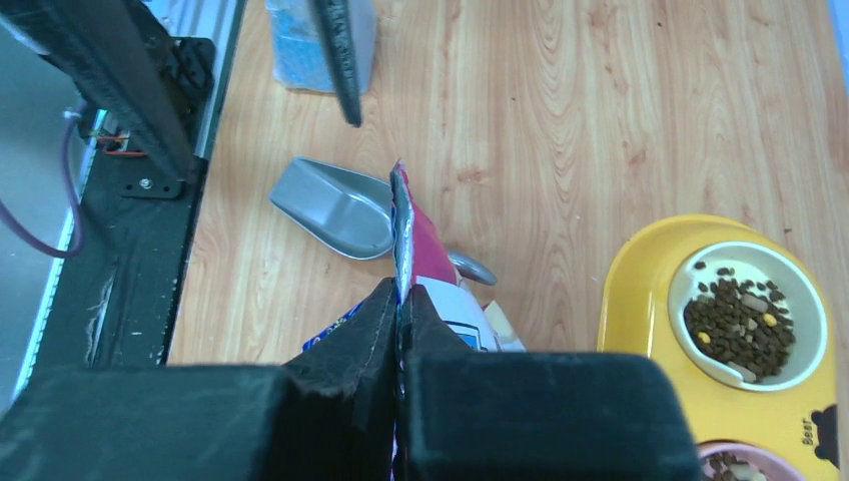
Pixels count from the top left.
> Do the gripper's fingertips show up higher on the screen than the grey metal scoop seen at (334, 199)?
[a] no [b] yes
[a] no
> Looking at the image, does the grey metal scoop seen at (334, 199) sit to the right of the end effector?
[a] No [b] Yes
[a] No
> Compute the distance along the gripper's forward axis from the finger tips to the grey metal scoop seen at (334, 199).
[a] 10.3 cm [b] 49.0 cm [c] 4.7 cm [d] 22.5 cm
[d] 22.5 cm
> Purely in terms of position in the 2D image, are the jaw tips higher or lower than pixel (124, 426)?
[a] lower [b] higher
[b] higher
